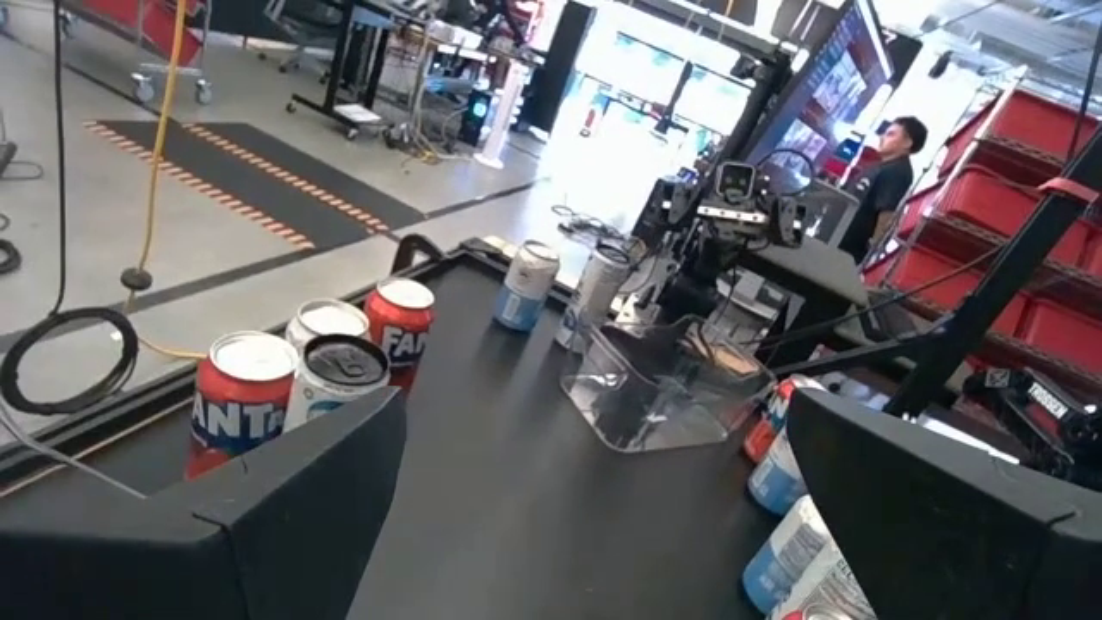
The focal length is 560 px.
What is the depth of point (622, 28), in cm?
469.5
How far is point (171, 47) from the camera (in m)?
3.305
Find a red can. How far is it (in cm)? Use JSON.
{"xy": [247, 369], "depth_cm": 36.6}
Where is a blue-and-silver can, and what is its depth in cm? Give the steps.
Position in the image: (534, 267)
Opposite edges: (509, 328), (543, 245)
Size in pixels = √((543 - 509)² + (328 - 245)²) = 90 px
Real size ≈ 13.0 cm
Depth = focal length · real size / size in pixels = 560 · 13.0 / 90 = 80.9 cm
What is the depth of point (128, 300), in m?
1.801
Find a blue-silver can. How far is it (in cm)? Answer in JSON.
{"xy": [779, 488], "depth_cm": 65.4}
